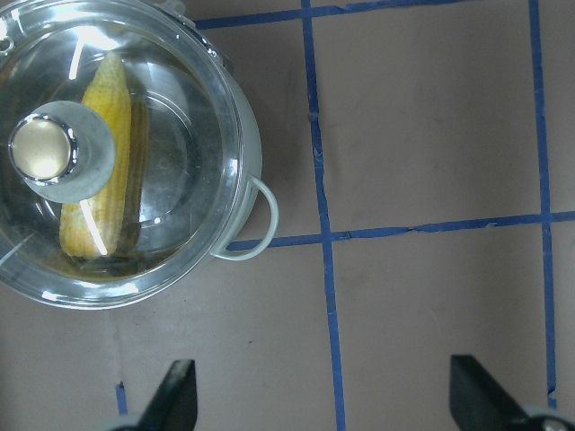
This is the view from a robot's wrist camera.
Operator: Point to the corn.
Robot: <112, 97>
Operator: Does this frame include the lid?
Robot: yes
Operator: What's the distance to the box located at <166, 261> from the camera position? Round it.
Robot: not in view
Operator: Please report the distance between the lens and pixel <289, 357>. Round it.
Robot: 47 centimeters
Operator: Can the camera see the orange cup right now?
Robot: no
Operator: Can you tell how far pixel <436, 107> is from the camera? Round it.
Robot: 44 centimeters
